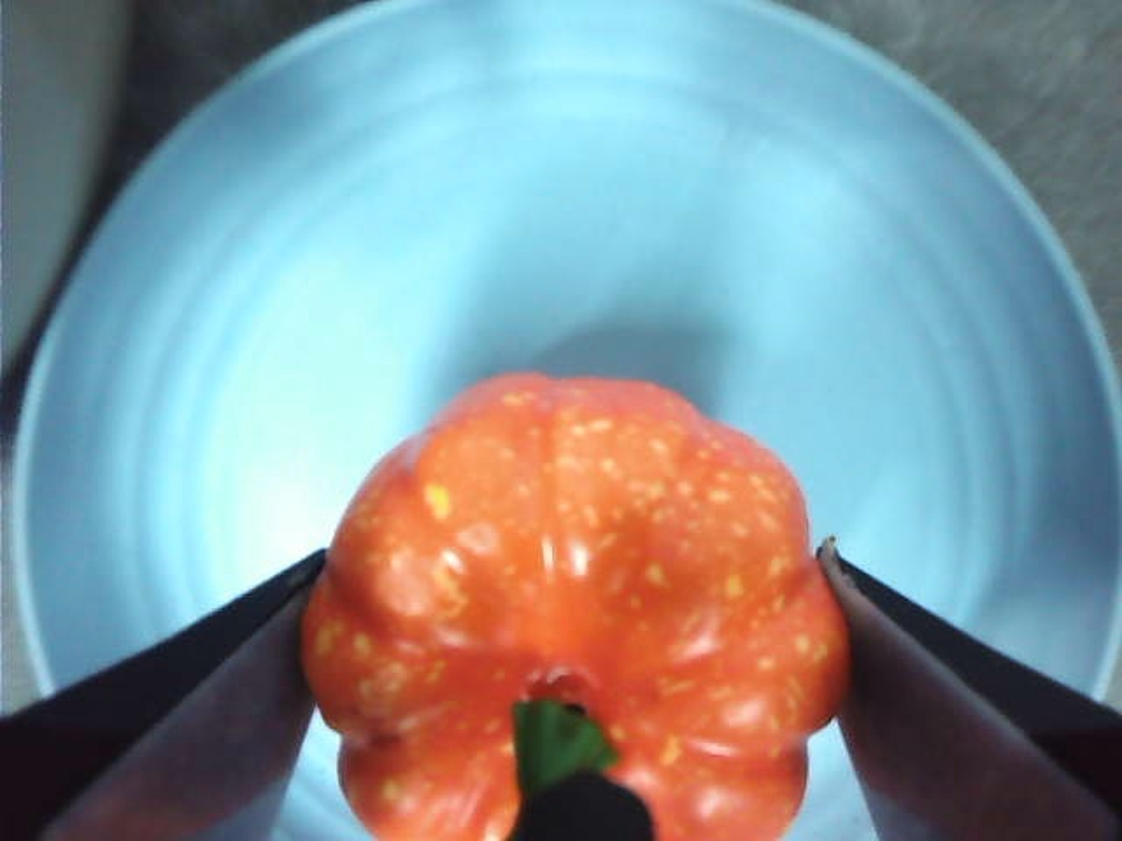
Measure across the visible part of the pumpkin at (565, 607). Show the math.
Physical size ≈ 7.1 cm
Endpoints: (309, 607), (835, 607)
Apparent size = 835 − 309 = 526 px
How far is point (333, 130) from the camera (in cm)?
15.1
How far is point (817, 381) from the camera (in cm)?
16.5
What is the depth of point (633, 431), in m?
0.10
